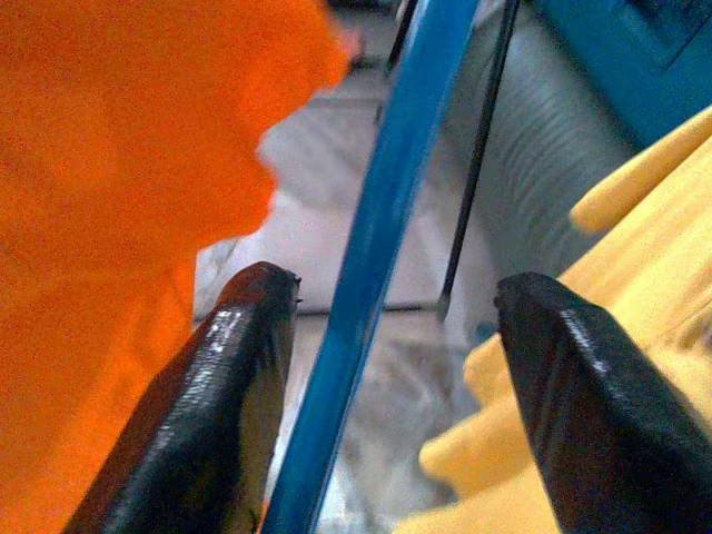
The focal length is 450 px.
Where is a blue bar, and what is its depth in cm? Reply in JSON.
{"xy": [434, 55], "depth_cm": 8.5}
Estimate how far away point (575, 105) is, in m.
0.612
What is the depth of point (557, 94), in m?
0.633
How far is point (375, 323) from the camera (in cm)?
9.9
